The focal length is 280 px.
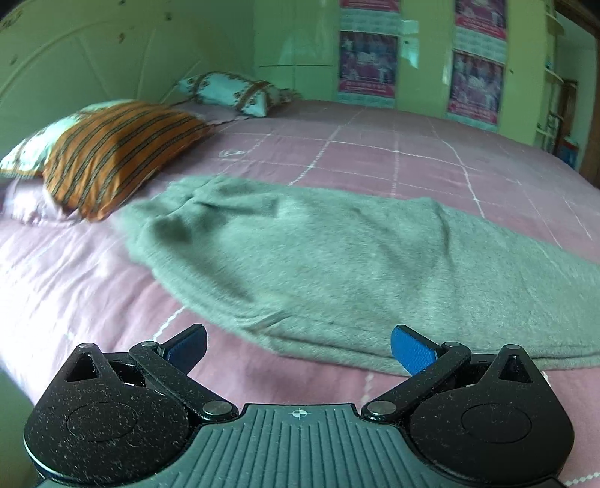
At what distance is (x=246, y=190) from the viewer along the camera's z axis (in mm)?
314

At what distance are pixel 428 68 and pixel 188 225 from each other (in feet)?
6.276

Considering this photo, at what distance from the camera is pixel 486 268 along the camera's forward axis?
0.817 ft

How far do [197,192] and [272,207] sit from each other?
0.279ft

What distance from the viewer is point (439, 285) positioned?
0.766 ft

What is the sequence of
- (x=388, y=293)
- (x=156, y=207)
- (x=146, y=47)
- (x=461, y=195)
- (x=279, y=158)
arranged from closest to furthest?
(x=388, y=293) < (x=156, y=207) < (x=461, y=195) < (x=279, y=158) < (x=146, y=47)

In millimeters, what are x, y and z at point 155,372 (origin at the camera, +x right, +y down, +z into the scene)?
(-44, 34, 73)

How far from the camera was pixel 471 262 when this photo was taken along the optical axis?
0.843 ft

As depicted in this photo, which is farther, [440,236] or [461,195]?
[461,195]

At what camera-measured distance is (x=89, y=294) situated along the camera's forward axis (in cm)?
21.4

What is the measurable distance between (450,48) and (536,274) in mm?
1851

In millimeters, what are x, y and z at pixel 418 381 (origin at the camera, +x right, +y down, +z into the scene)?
(34, 35, 71)

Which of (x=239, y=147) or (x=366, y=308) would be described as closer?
(x=366, y=308)

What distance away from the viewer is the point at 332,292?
22.6 centimetres

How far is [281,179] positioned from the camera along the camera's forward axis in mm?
431

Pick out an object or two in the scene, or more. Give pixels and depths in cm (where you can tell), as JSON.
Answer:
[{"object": "cream headboard", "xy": [75, 71]}, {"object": "grey-green knitted pants", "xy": [319, 255], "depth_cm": 25.8}]

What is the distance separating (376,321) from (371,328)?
0.037 ft

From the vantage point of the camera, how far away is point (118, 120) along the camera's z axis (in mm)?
393
